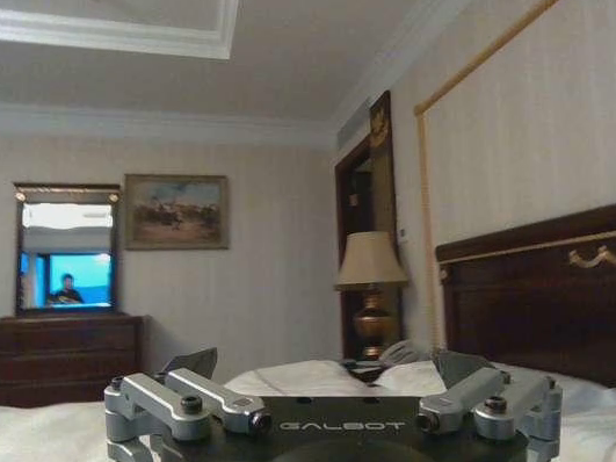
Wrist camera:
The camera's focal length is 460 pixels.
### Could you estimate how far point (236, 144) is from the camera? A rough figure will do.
3.9 m

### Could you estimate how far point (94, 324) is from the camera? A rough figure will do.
2.9 m

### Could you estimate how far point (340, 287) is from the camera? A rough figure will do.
2.6 m

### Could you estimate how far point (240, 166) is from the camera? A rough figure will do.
3.9 m

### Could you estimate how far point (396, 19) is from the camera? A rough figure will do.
2.7 m

